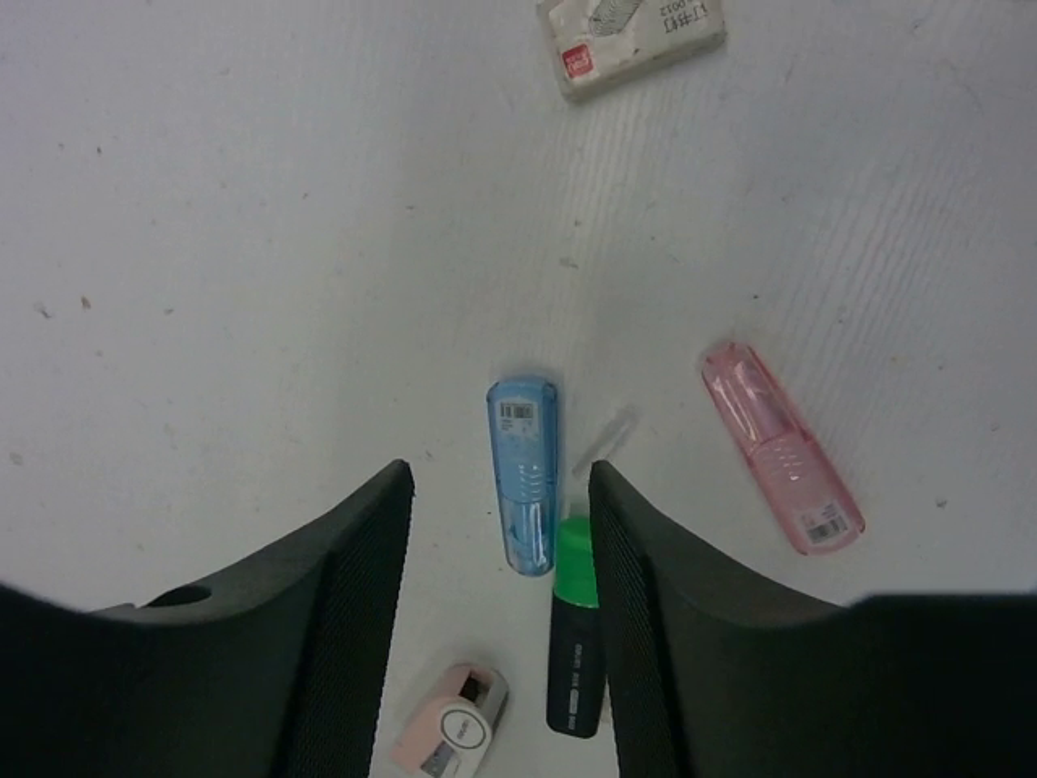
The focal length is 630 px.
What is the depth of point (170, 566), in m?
0.329
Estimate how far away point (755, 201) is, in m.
0.214
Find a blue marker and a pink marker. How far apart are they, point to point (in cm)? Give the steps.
Blue marker: at (524, 404), depth ~ 24.1 cm
Pink marker: at (804, 490), depth ~ 22.5 cm
Offset across the image ~ 10.5 cm
Depth offset = 24.1 - 22.5 = 1.6 cm
Distance = sqrt(offset across the image**2 + depth offset**2) = sqrt(10.5**2 + 1.6**2) = 10.6 cm
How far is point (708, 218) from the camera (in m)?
0.219
